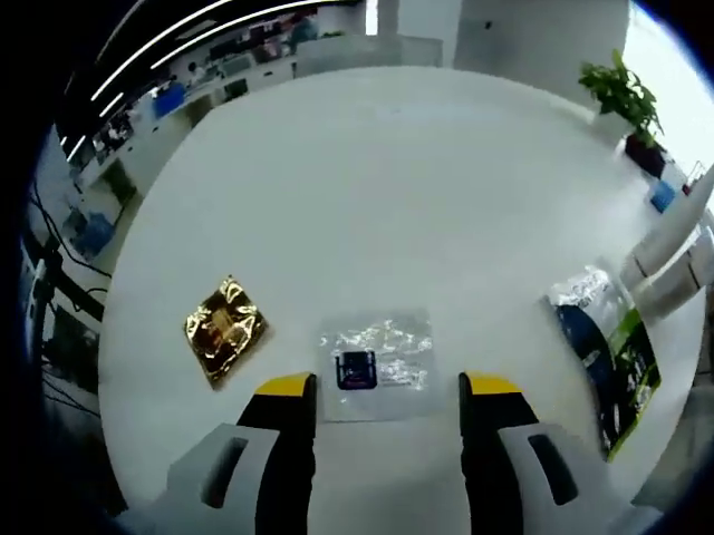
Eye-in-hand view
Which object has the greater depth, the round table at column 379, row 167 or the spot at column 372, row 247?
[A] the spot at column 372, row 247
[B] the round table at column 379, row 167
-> B
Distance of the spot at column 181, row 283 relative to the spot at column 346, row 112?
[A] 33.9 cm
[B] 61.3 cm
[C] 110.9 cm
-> A
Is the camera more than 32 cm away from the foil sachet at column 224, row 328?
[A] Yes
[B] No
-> B
